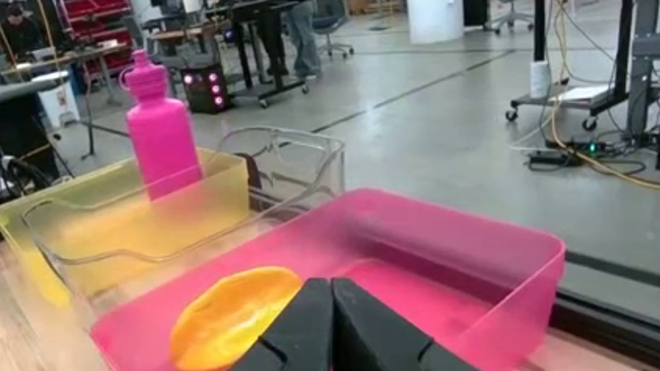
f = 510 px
Prompt: Give the depth of the surface at <364, 100> relative to the camera.
[a] 120 cm [b] 470 cm [c] 60 cm [d] 237 cm
Response: b

Prompt: Could you work out the distance between the surface at <266, 97> and the surface at <376, 351>?
[a] 264 cm [b] 529 cm [c] 1060 cm
Response: b

Prompt: At what distance from the camera does the surface at <398, 321> appear?
[a] 17 cm [b] 34 cm [c] 8 cm [d] 4 cm
Response: c

Prompt: In this image, which is closer: the surface at <545, 276> or the surface at <376, 351>?
[a] the surface at <376, 351> [b] the surface at <545, 276>
Response: a

Prompt: The surface at <415, 292> or the surface at <266, 97>, which one's closer?
[a] the surface at <415, 292> [b] the surface at <266, 97>
Response: a

Prompt: how far is it the surface at <545, 276> to the surface at <364, 100>
[a] 854 cm [b] 447 cm
Response: b

Prompt: Depth of the surface at <284, 44> from the viewer?
[a] 544 cm [b] 269 cm [c] 133 cm
Response: a

